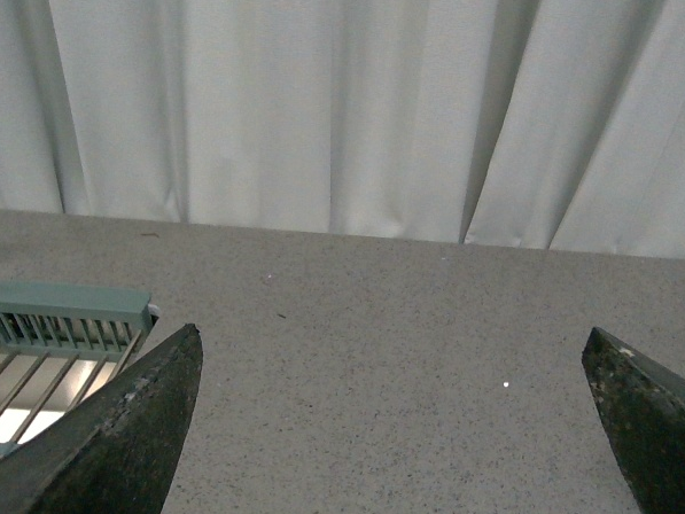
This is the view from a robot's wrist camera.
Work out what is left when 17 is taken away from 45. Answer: Taking 17 away from 45 leaves 28.
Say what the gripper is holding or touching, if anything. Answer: The gripper isn't holding anything; its jaws are open and empty.
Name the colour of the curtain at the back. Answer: White or pale grey
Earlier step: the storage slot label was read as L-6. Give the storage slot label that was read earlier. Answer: L-6
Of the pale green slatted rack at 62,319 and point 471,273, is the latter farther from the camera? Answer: yes
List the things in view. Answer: Slatted rack, curtain, speckled grey surface, gripper jaws
